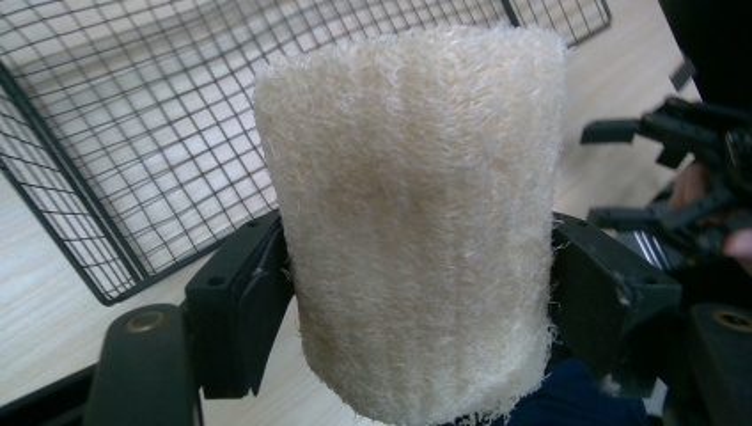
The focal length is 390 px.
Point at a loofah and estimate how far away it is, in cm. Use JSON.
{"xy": [408, 119], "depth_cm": 5.9}
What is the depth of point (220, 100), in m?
0.253
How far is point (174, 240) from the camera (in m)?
0.236
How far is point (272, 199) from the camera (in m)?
0.260
